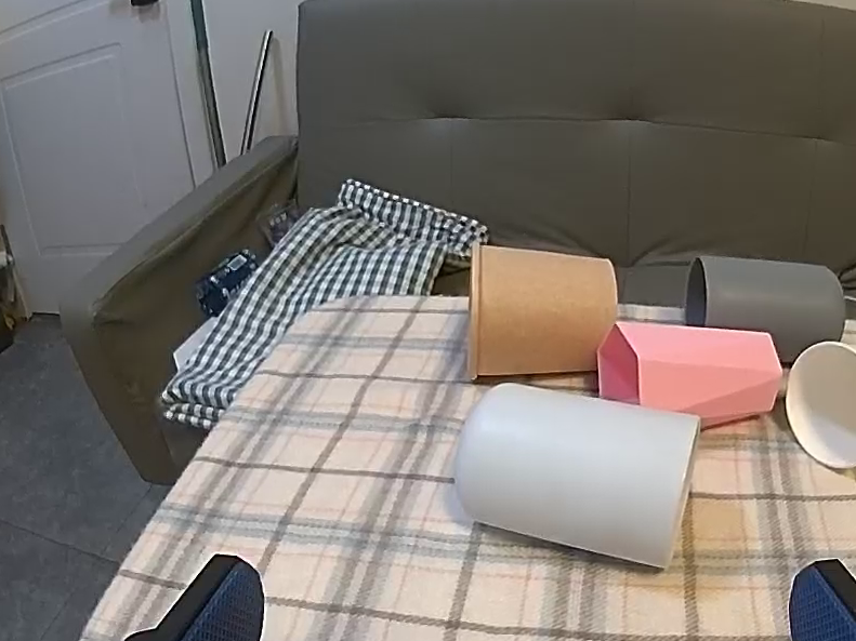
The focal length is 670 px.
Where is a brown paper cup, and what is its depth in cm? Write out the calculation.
Pixel: (539, 307)
Edges: (469, 311), (614, 316)
Apparent size = √((614 − 469)² + (316 − 311)²) = 145 px
Real size ≈ 8.7 cm
Distance from the camera = focal length × real size ÷ apparent size = 670 × 8.7 ÷ 145 = 40.2 cm
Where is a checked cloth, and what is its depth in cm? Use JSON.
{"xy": [341, 264], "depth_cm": 91.2}
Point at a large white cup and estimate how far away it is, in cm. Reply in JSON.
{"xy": [852, 400], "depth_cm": 34.1}
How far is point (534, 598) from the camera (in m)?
0.289
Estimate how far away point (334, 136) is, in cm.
107.4
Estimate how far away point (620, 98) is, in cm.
97.0
